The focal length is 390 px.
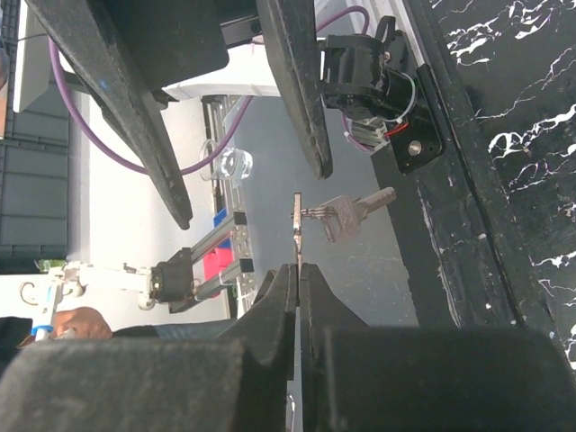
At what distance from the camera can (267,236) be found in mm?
798

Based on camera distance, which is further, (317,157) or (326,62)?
(326,62)

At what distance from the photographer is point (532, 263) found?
1.249 feet

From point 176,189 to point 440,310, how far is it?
0.416 meters

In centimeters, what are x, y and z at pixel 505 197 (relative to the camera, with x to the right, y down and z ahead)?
(23.5, -2.0, 40.9)

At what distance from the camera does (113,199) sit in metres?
2.133

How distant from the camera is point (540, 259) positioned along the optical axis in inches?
14.75

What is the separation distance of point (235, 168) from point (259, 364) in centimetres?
85.8

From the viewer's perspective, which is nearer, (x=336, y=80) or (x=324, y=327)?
(x=324, y=327)

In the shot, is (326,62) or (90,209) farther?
(90,209)

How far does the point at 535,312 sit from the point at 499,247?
7.5 centimetres

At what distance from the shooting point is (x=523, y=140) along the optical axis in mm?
396

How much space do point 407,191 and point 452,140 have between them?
0.086 m

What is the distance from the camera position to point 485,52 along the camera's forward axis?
0.436 metres

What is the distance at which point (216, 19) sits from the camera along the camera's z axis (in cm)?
16.0

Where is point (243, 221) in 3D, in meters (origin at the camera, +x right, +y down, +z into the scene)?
(-0.099, 0.013, 0.881)

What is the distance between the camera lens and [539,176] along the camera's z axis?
381 millimetres
